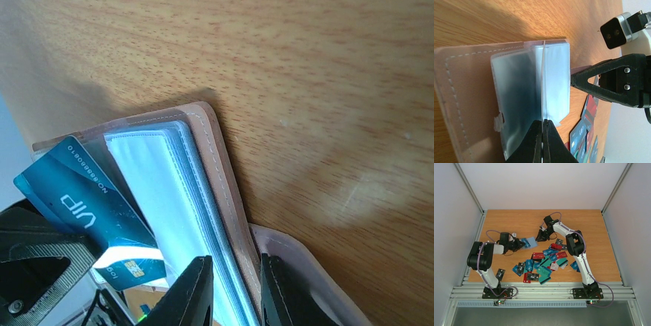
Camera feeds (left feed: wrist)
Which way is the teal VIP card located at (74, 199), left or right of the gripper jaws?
left
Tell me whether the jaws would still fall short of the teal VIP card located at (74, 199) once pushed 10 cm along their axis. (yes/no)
no
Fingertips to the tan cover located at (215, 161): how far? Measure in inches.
1.5
